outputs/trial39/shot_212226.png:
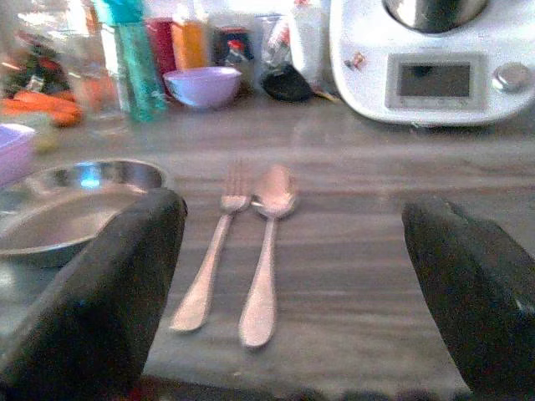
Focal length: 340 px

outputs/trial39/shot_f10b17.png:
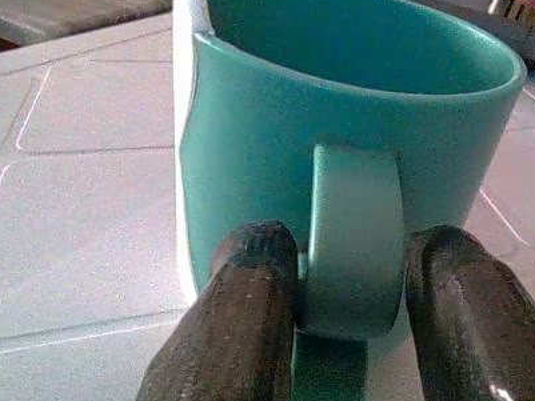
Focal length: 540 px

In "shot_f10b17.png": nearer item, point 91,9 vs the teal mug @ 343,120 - The teal mug @ 343,120.
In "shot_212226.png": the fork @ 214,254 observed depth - 24 cm.
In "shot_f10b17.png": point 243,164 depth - 12 cm.
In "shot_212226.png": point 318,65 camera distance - 70 cm.
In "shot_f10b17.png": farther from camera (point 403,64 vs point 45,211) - Point 45,211.
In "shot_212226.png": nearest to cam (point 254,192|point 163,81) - Point 254,192.
